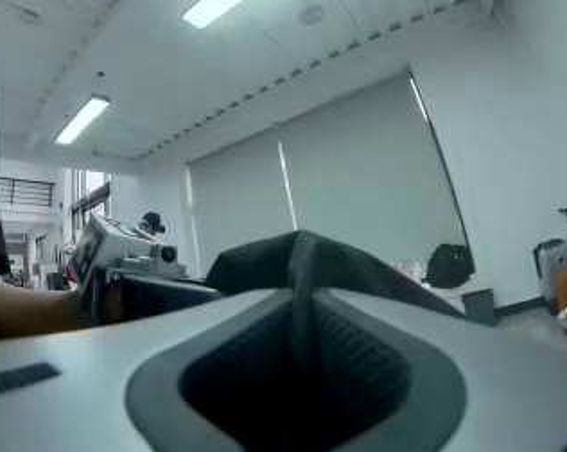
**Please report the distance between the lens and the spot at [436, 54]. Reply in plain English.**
Relative to the camera, the spot at [436, 54] sits at a depth of 1.97 m.

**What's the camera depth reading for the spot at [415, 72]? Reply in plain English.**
The estimated depth of the spot at [415, 72] from the camera is 2.11 m.

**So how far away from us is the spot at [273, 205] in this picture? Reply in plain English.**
Relative to the camera, the spot at [273, 205] sits at a depth of 3.25 m.

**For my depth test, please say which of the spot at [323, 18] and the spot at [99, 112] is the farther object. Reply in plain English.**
From the camera's viewpoint, the farther of the spot at [323, 18] and the spot at [99, 112] is the spot at [99, 112].

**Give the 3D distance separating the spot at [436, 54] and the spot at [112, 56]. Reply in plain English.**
The real-world distance between the spot at [436, 54] and the spot at [112, 56] is approximately 2.99 m.

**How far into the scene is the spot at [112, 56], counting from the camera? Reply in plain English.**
The estimated depth of the spot at [112, 56] from the camera is 1.80 m.

